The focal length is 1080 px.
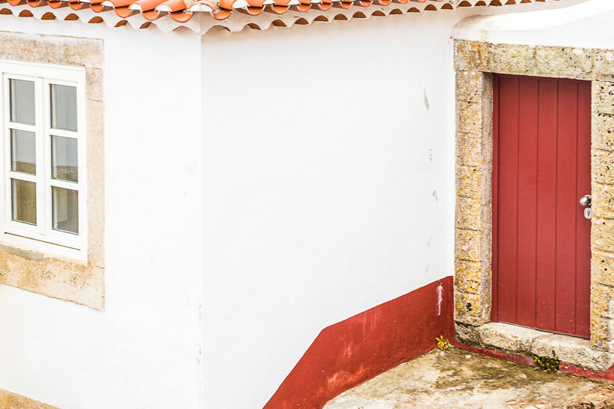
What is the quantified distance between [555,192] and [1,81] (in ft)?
12.8

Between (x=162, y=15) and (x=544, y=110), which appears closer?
(x=162, y=15)

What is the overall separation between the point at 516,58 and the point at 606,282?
1669 millimetres

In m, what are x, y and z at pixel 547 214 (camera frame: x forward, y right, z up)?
(7.79, 1.75, -0.07)

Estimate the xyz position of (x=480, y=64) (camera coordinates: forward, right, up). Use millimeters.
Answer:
(7694, 1238, 1002)

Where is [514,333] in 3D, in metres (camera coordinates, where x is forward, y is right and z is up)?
(7.89, 1.53, -0.95)

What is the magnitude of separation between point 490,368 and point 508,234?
1.01 meters

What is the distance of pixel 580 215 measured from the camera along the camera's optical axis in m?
7.60

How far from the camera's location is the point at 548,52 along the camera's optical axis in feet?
24.1

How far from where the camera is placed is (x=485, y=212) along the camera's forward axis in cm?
799

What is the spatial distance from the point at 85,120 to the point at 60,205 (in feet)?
2.27

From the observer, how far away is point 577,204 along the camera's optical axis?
761 cm

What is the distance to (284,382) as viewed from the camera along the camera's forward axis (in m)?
6.96

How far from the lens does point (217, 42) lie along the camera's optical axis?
6.20m

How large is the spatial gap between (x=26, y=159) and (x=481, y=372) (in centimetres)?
346

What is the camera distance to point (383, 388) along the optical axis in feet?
24.5

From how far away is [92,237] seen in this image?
6.81 metres

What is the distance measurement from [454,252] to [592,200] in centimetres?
124

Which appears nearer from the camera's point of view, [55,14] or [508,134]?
[55,14]

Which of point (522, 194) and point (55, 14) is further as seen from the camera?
point (522, 194)

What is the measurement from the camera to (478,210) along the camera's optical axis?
7.93 metres
